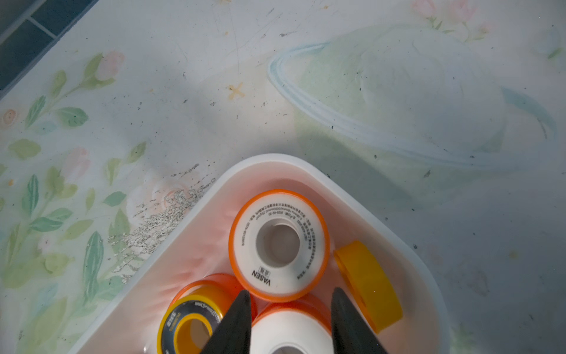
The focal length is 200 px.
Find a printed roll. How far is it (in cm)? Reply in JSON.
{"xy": [287, 275], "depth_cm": 13.3}
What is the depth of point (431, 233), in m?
0.174
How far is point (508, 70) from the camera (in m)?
0.198
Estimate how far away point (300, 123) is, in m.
0.216
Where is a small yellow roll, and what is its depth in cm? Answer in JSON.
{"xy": [364, 275], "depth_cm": 12.7}
